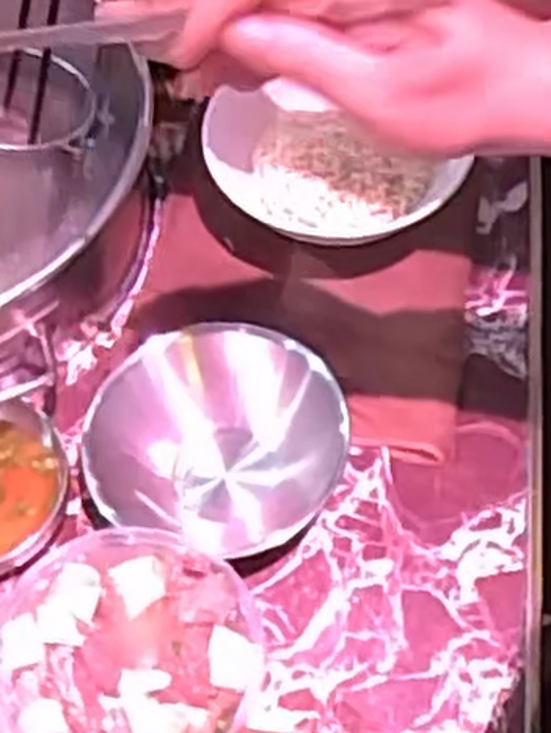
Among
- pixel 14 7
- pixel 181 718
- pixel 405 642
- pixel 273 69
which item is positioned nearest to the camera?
pixel 273 69

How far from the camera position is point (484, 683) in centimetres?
58.3

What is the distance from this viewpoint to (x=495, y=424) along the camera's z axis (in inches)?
26.37

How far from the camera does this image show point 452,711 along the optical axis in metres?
0.574

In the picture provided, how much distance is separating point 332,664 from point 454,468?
14.5 cm

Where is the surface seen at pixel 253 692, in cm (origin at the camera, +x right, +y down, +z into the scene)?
(-1.2, 17.9, 57.8)

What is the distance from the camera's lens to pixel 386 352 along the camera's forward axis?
0.693 m

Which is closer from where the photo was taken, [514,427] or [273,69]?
[273,69]

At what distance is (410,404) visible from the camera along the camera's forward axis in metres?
0.672

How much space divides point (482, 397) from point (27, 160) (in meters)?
0.345

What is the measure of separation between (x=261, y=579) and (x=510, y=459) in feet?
0.559

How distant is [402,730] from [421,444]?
17.3 cm

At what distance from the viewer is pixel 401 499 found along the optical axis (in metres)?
0.648

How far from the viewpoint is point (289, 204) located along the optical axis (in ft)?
2.370

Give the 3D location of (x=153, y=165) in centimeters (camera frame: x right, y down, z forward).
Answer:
(-9.2, -15.0, 81.1)

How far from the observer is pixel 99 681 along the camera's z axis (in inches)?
20.32

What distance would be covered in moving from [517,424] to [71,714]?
1.071 feet

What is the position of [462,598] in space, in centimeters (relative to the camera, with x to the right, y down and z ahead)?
(10.7, 13.3, 61.1)

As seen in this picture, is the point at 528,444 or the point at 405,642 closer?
the point at 405,642

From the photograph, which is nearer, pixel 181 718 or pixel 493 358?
pixel 181 718

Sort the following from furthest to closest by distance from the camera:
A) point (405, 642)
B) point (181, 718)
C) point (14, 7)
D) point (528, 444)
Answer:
point (14, 7) → point (528, 444) → point (405, 642) → point (181, 718)

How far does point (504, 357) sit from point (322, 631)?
223 mm

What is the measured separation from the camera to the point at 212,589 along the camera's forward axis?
53.5 centimetres
